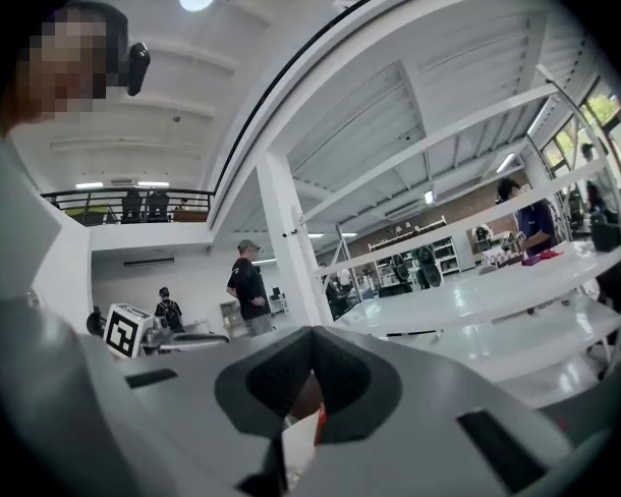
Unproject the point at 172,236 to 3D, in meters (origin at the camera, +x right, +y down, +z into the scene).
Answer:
(-2.793, -0.241, 2.507)

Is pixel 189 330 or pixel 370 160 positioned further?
pixel 189 330

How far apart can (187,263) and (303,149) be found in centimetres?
395.7

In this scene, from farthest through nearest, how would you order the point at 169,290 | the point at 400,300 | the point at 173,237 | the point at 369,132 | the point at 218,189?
the point at 169,290 > the point at 173,237 > the point at 218,189 > the point at 369,132 > the point at 400,300

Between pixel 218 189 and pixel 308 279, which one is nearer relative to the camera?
pixel 308 279

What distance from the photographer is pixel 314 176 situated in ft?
7.591

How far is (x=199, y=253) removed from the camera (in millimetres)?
3715

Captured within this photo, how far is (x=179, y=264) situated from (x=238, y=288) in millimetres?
3214

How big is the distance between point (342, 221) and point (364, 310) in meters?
0.895

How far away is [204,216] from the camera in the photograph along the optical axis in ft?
10.406

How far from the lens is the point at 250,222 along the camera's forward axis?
3.219 m

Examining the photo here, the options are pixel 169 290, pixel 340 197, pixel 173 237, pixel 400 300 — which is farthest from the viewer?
pixel 169 290

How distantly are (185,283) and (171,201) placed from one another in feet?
7.133

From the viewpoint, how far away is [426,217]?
4.338 meters

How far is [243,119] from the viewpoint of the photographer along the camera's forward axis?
283.9 cm

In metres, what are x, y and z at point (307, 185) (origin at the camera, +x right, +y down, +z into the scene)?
(-0.042, -1.030, 2.425)

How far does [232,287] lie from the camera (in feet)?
5.234

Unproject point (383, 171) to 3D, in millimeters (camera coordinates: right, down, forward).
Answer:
(383, -406, 719)

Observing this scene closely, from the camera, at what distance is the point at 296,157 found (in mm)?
1818

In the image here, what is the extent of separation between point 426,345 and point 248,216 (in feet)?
10.672

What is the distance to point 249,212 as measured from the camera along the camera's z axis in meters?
2.807

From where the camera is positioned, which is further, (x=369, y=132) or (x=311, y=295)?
(x=369, y=132)

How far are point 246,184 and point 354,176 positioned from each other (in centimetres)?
188.3
